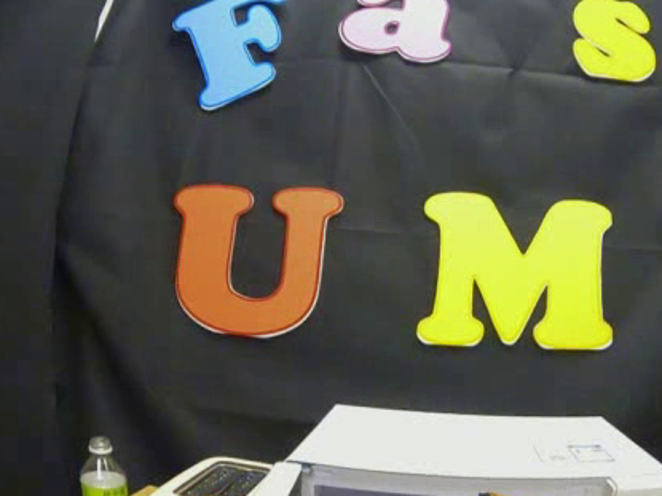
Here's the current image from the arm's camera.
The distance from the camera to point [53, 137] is 84.0 centimeters.
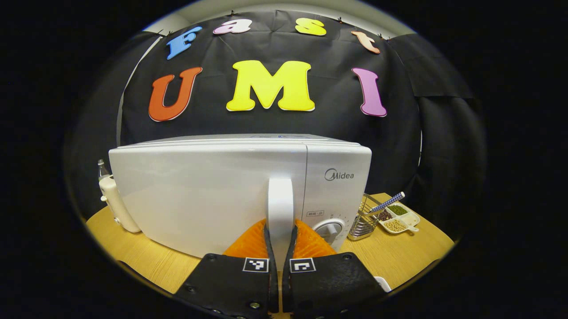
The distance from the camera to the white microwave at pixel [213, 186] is 12.2 centimeters.
